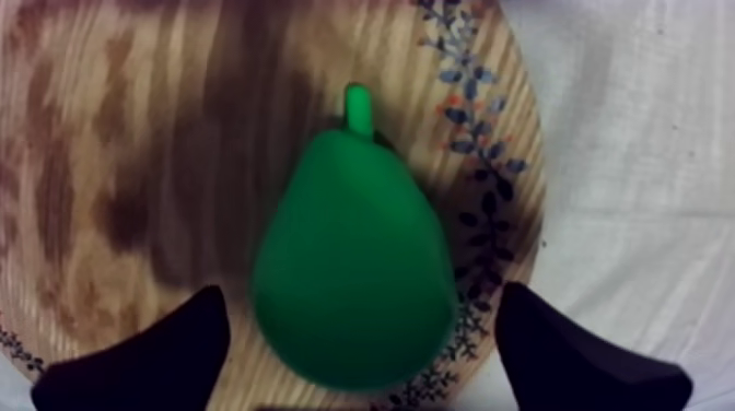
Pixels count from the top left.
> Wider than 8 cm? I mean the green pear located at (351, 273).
No.
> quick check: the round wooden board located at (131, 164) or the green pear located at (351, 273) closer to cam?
The green pear.
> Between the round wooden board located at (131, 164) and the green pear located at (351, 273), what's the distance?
About 10.0 cm.
